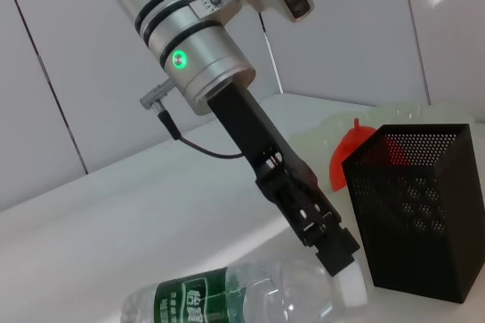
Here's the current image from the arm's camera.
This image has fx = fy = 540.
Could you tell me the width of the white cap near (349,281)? 0.018 meters
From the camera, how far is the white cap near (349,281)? 0.374 meters
